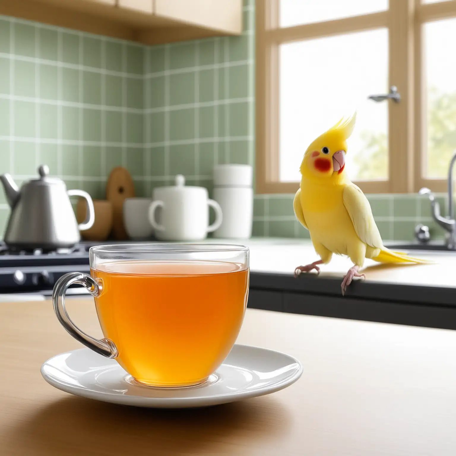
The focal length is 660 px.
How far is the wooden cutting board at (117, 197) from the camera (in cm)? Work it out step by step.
Edges: (120, 166), (120, 240)
True size ~ 32.8 cm
Apparent size = 240 - 166 = 74 px
Depth = focal length * true size / apparent size = 660 * 32.8 / 74 = 292.5 cm
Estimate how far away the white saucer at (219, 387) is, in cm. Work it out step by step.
Edges: (42, 376), (303, 371)
True size ~ 17.4 cm
Apparent size = sqrt((303 - 42)**2 + (376 - 371)**2) = 261 px
Depth = focal length * true size / apparent size = 660 * 17.4 / 261 = 44.0 cm
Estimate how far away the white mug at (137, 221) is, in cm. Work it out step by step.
Edges: (137, 197), (137, 240)
True size ~ 17.4 cm
Apparent size = 240 - 197 = 43 px
Depth = focal length * true size / apparent size = 660 * 17.4 / 43 = 267.1 cm
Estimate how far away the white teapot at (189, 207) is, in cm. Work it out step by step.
Edges: (148, 210), (221, 210)
True size ~ 28.3 cm
Apparent size = 221 - 148 = 73 px
Depth = focal length * true size / apparent size = 660 * 28.3 / 73 = 255.9 cm
